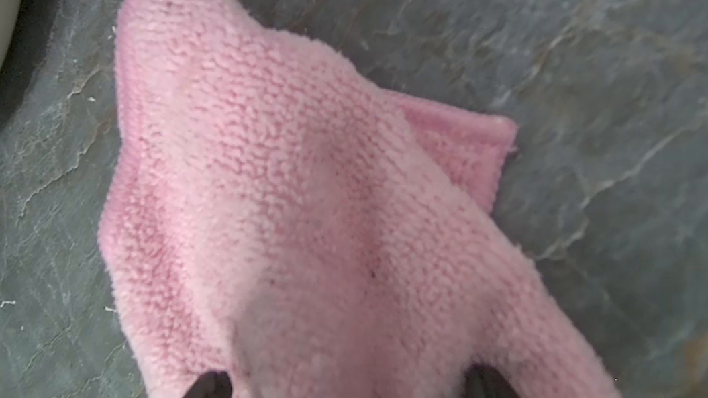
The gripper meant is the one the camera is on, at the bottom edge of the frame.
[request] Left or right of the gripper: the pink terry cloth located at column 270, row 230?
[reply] left
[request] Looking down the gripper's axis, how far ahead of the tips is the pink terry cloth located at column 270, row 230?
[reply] ~0.6in
